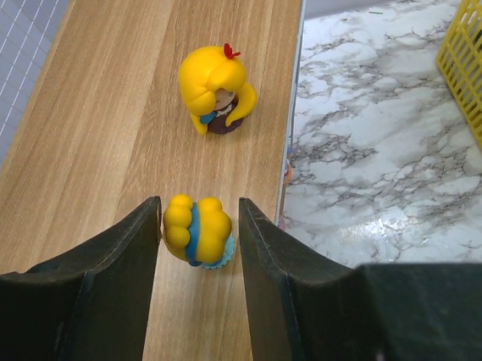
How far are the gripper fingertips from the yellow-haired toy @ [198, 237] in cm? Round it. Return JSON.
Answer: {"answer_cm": 2}
